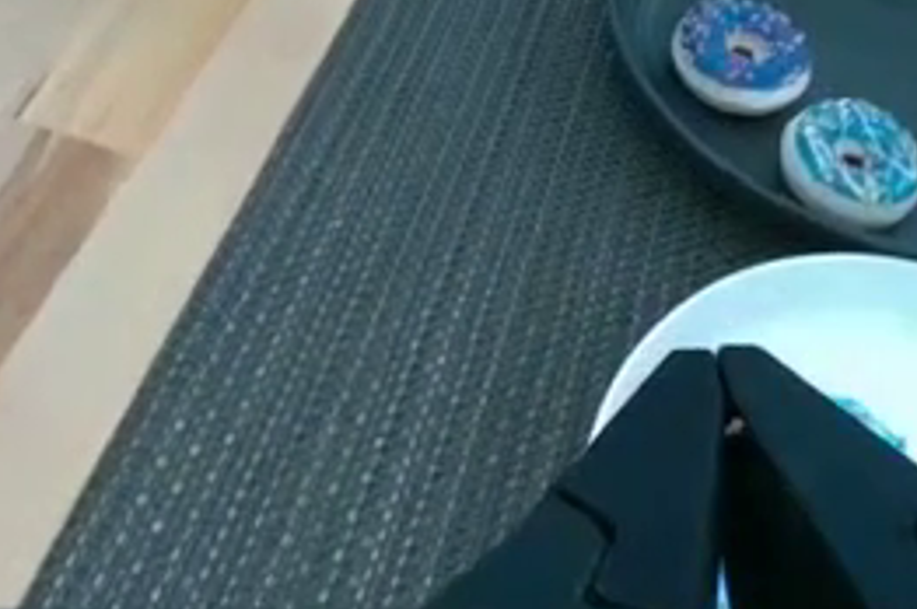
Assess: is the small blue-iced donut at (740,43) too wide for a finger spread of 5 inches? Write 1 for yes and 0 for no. 0
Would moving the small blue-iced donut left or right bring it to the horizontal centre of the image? Left
